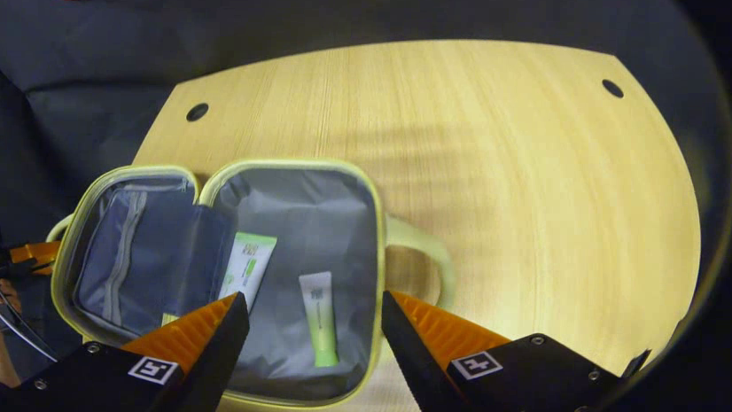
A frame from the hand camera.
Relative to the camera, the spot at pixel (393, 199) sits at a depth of 378 millimetres.
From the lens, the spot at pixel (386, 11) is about 401 millimetres away.
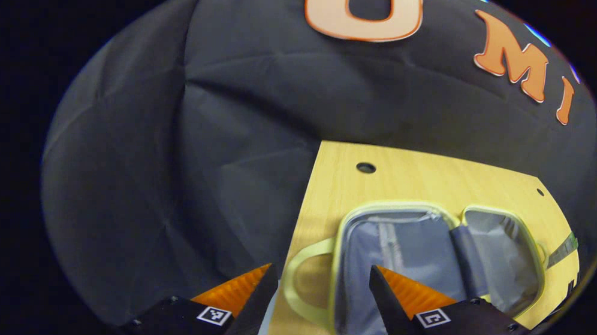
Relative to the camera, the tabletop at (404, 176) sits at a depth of 485 millimetres.
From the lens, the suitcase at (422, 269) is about 221 millimetres away.
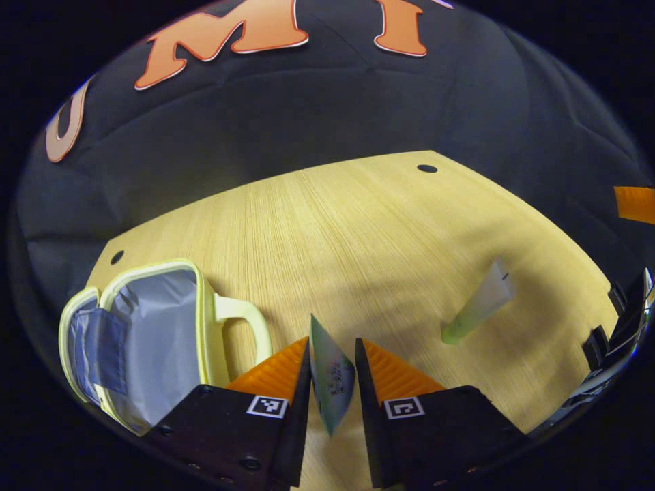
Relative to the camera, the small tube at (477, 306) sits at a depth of 135 millimetres.
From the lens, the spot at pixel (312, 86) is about 387 millimetres away.
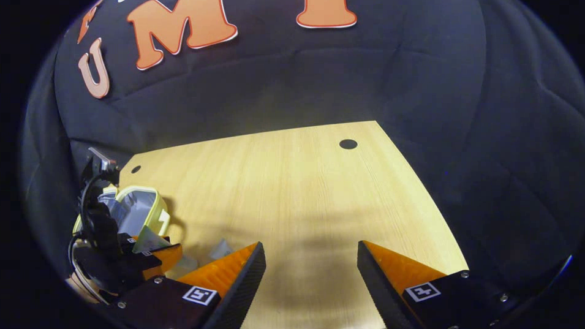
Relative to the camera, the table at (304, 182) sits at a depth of 482 millimetres.
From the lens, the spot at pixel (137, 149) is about 741 millimetres away.
